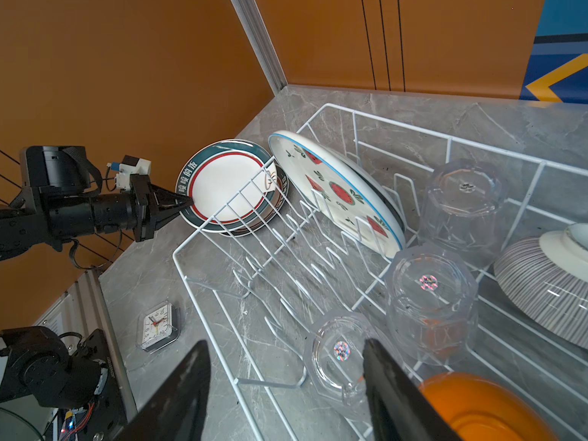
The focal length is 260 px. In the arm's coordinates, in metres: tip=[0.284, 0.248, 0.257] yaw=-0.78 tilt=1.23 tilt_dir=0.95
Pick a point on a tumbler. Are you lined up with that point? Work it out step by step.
Tumbler: at (340, 352)
Where the gripper would land if it went straight down: (357, 400)
Gap right in the picture ≈ -0.008 m
Gap up in the picture ≈ 0.030 m
Picture right, in the arm's axes = (cos(yaw), sin(yaw)) = (cos(-0.78), sin(-0.78)) = (0.711, -0.703)
Picture up, in the arm's axes = (-sin(yaw), cos(yaw)) = (0.703, 0.711)
Move = gap right * picture right + gap up * picture up = -0.008 * (0.711, -0.703) + 0.030 * (0.703, 0.711) = (0.015, 0.027) m
New position = tip + move = (0.284, 0.248) + (0.015, 0.027) = (0.299, 0.275) m
Length of the move = sqrt(0.015^2 + 0.027^2) = 0.031 m
Lined up (within 0.02 m)? 0.031 >= 0.02, so no
